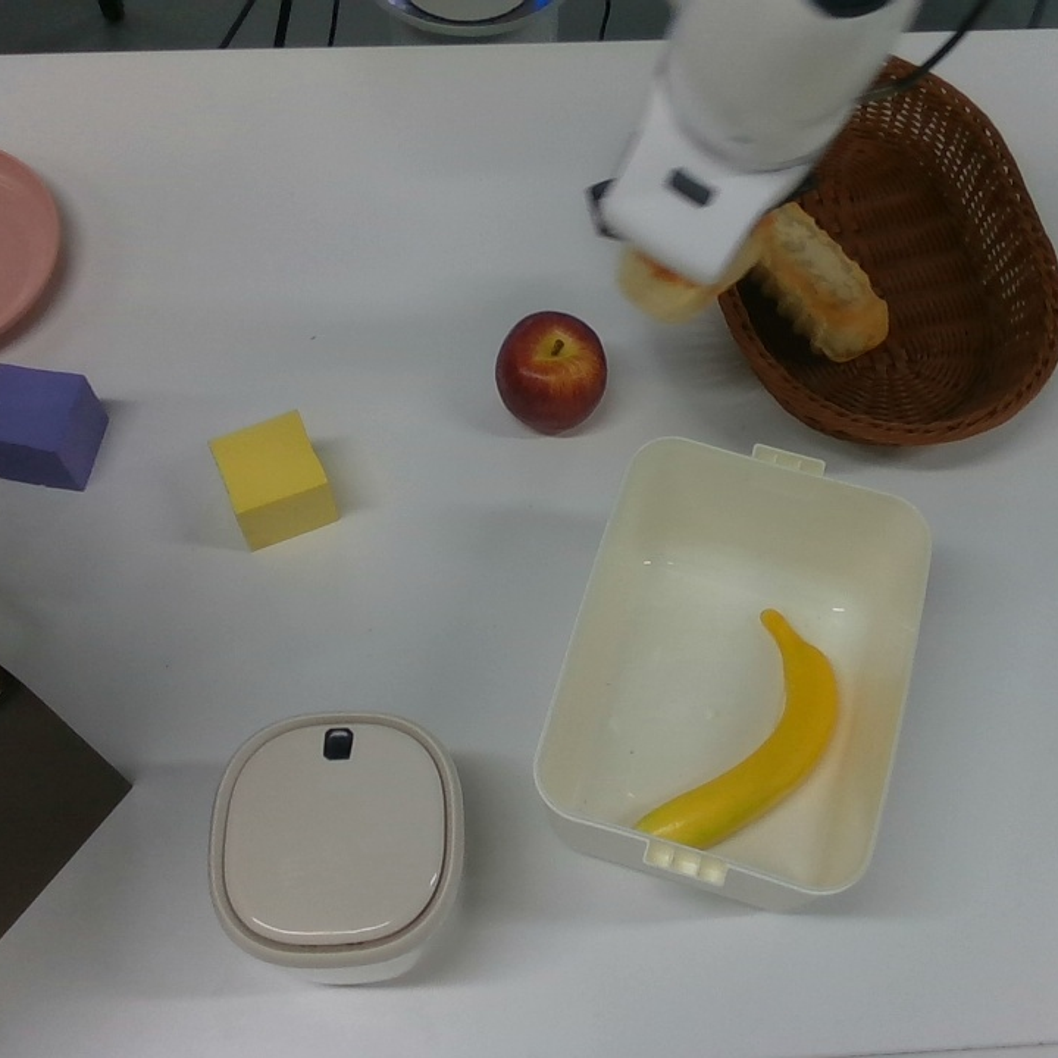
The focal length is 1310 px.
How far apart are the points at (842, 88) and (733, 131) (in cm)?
6.0
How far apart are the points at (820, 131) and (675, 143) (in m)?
0.065
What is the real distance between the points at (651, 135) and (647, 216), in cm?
3.6
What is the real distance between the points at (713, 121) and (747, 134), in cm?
1.6
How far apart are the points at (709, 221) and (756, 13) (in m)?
0.120
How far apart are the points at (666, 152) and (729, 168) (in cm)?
2.9
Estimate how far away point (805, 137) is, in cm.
56.8
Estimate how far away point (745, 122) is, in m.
0.557
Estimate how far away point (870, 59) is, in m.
0.502
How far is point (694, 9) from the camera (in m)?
0.526
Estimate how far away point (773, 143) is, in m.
0.568
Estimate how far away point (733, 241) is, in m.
0.594
